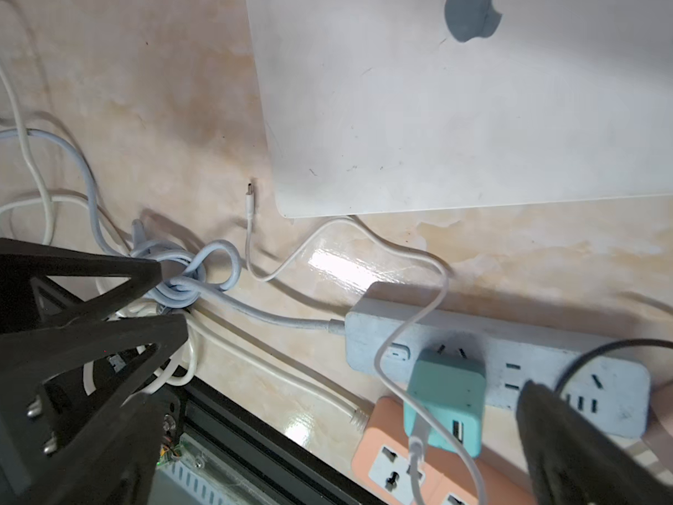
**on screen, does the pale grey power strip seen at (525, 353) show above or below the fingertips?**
Above

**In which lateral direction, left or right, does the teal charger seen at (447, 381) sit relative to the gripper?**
Right

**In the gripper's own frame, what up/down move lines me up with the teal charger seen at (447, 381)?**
Down by 0.092 m

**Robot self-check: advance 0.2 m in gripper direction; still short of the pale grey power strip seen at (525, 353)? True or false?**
False

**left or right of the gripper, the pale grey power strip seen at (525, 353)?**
Right

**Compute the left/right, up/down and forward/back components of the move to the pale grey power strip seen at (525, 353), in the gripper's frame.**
Right by 0.108 m, down by 0.083 m and forward by 0.099 m

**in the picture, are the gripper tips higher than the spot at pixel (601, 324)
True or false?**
False

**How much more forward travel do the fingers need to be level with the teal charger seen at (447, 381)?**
Around 0.088 m

